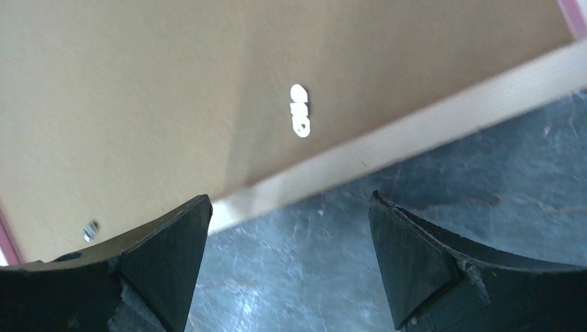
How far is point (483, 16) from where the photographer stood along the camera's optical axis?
0.403ft

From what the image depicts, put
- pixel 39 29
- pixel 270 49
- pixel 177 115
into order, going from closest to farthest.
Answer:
1. pixel 270 49
2. pixel 177 115
3. pixel 39 29

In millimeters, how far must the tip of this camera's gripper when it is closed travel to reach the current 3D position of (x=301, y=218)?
25

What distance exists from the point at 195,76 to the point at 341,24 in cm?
9.1

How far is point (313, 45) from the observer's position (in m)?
0.151

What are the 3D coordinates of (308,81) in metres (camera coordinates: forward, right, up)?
(0.155, 0.008, 0.044)

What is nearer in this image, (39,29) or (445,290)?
(445,290)

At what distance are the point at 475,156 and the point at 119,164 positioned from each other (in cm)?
22.4

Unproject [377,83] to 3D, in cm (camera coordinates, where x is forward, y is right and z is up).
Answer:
(14.3, 4.1, 4.0)

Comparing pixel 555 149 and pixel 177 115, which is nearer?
pixel 555 149

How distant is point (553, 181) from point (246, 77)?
15.2 centimetres

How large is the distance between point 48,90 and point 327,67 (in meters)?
0.224

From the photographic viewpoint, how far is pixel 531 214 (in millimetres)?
128

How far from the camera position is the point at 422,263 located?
8.8 cm

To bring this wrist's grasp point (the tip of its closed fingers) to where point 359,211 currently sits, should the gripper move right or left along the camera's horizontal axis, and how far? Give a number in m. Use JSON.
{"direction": "right", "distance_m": 0.037}

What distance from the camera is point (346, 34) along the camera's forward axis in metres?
0.144

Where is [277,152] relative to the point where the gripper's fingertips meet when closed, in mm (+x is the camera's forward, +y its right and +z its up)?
(19, -6, 25)

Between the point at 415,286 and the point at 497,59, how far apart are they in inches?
3.91

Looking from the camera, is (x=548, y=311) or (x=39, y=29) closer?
(x=548, y=311)

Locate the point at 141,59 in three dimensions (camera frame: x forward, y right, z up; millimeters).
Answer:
(193, -98, 70)

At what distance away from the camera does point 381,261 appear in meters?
0.128

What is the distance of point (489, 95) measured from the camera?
12.7 centimetres

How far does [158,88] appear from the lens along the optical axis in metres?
0.192

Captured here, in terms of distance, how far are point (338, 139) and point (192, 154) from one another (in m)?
0.095

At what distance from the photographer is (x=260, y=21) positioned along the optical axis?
0.159m

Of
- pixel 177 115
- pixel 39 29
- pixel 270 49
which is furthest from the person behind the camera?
pixel 39 29

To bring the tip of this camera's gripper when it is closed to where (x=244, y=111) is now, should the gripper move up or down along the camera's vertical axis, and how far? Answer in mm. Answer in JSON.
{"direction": "up", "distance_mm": 49}
